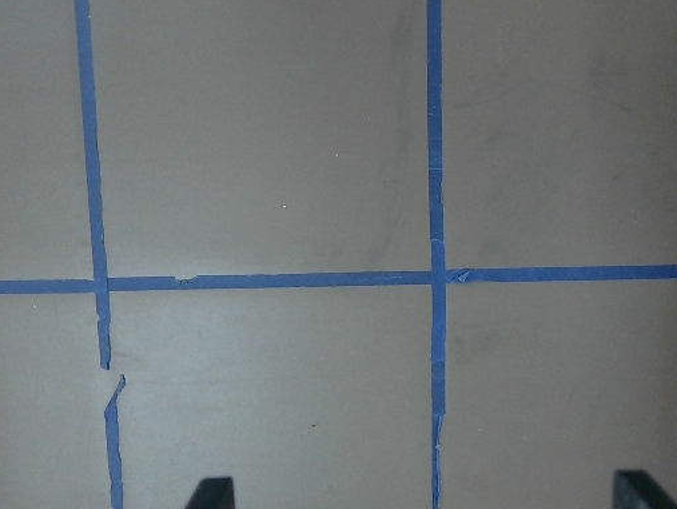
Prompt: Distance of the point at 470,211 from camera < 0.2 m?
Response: No.

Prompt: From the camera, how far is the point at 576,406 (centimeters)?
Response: Close to 44.8 cm.

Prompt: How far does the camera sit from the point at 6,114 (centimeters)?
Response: Looks like 45.7 cm.

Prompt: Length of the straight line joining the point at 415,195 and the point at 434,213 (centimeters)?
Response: Roughly 1.8 cm.

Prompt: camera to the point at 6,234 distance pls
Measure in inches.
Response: Somewhere near 18.4 in.

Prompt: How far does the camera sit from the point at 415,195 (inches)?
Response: It's 17.3 in away.

